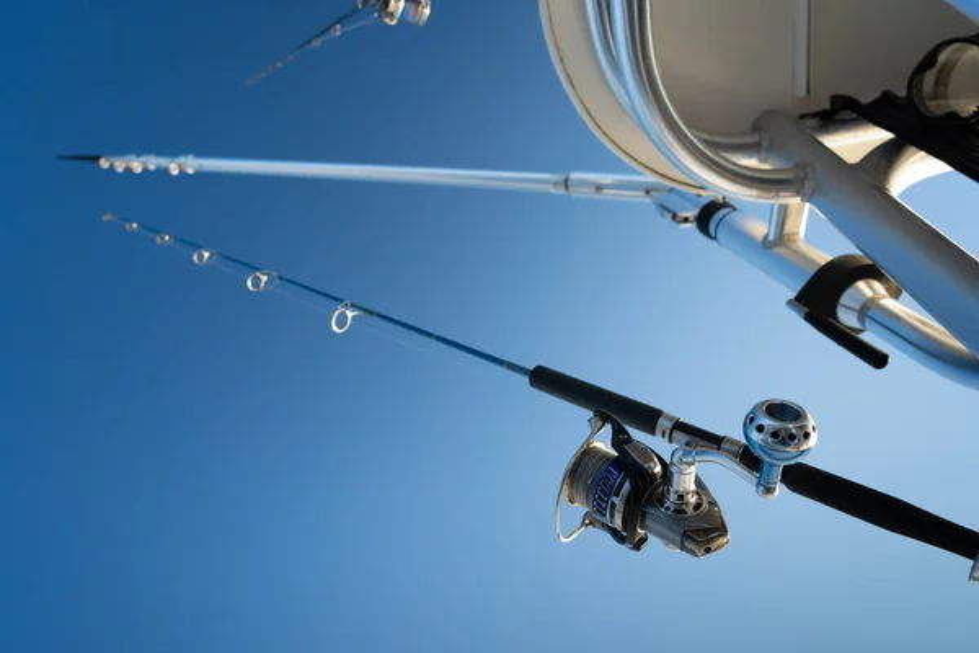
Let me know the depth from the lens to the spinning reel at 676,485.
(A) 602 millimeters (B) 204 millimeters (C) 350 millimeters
A
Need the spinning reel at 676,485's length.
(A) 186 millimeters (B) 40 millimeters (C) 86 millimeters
A
